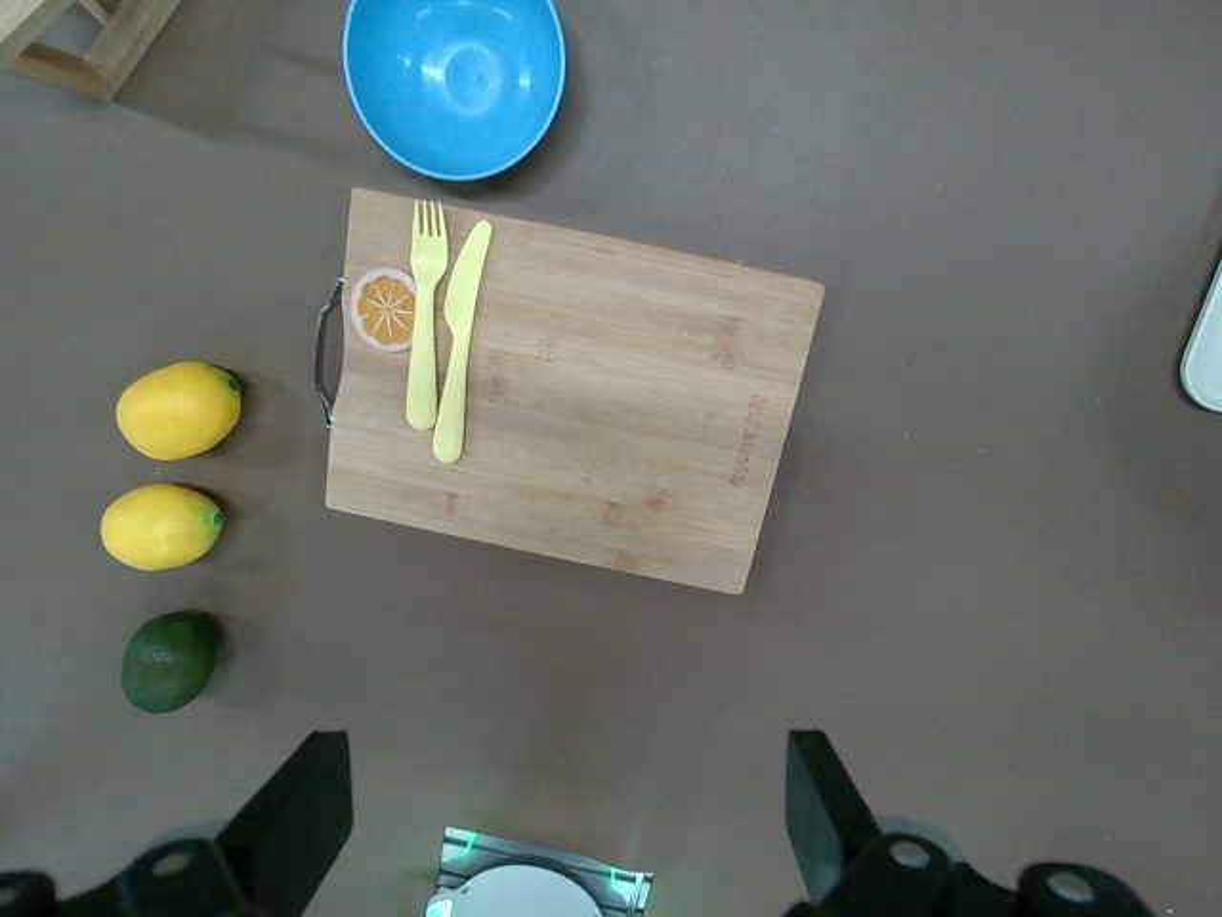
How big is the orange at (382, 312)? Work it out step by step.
Physical size ≈ 5.7 cm
Edges: (382, 268), (382, 350)
Size in pixels = 350 − 268 = 82 px
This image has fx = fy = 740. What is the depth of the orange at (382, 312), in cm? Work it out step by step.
Depth = focal length × physical size ÷ size in pixels = 740 × 5.7 ÷ 82 = 51.4 cm
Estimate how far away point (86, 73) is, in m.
0.482
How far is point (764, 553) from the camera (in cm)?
56.8
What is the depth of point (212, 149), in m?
0.510
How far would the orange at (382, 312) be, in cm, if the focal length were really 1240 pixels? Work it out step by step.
Depth = focal length × physical size ÷ size in pixels = 1240 × 5.7 ÷ 82 = 86.2 cm
